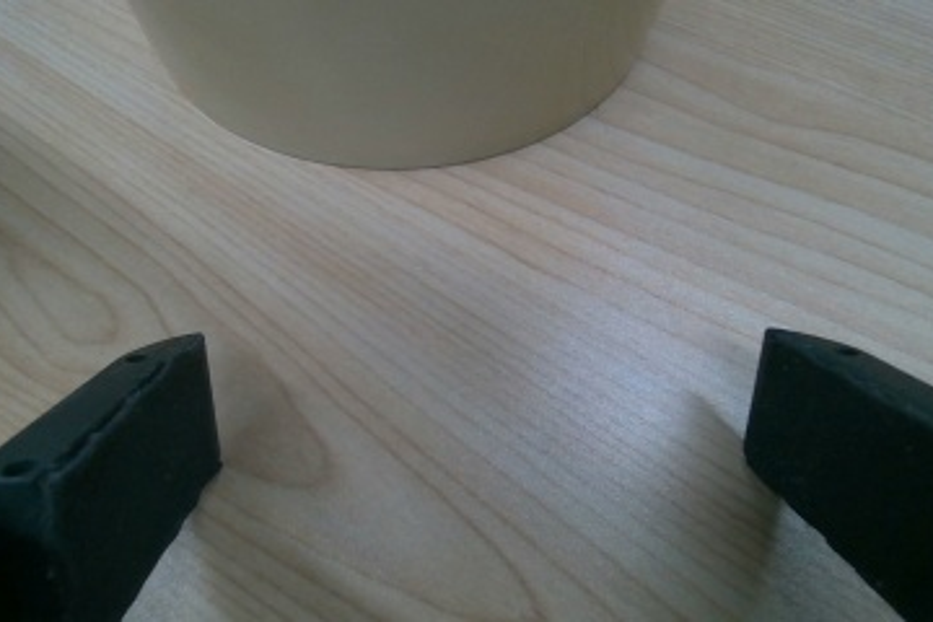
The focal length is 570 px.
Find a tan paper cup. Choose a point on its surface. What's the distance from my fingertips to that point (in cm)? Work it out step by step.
Where the fingertips would meet: pixel (476, 343), depth ≈ 11.2 cm
Tan paper cup: pixel (358, 84), depth ≈ 10.4 cm
Forward = object depth − fingertip depth = 10.4 − 11.2 = -0.8 cm
Right of the fingertips ≈ -2.2 cm
Down from the fingertips ≈ -4.9 cm
Total distance = √(forward² + right² + down²) = √((-0.8)² + (-2.2)² + (-4.9)²) = 5.4 cm
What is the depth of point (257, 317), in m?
0.109
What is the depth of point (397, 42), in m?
0.096
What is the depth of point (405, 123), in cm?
11.3
